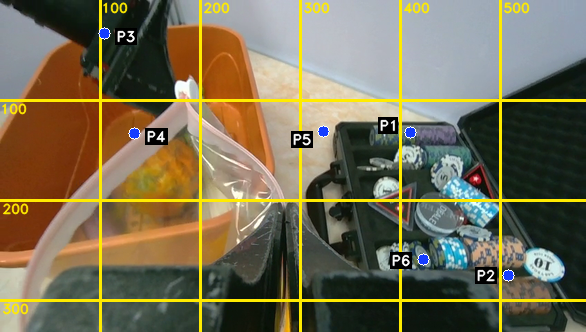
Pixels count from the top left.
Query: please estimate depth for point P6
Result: Maybe 0.357 metres.
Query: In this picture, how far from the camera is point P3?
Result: I'd estimate 0.254 metres.
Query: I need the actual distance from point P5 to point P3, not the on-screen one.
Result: About 0.393 metres apart.
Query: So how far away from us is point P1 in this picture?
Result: Roughly 0.483 metres from the viewpoint.
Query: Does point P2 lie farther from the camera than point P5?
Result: No
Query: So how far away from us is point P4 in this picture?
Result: 0.525 metres.
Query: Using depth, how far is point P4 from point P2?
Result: That's roughly 0.592 metres.
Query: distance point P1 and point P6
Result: They're about 0.212 metres apart.
